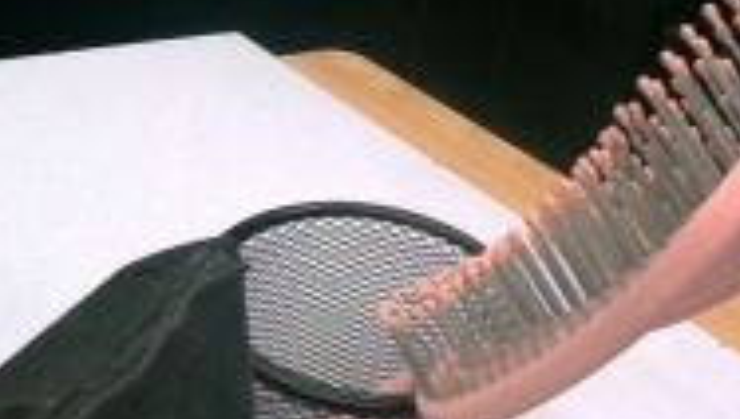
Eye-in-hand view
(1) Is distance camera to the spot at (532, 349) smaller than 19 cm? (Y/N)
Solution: Y
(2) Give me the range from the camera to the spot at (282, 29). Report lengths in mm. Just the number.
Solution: 1510
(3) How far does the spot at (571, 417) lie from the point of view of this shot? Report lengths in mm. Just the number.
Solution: 344
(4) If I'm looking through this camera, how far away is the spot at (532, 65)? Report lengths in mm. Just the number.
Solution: 1731
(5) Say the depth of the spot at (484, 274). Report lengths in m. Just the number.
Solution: 0.164
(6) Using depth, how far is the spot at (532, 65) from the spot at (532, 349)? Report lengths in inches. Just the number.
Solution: 64.8
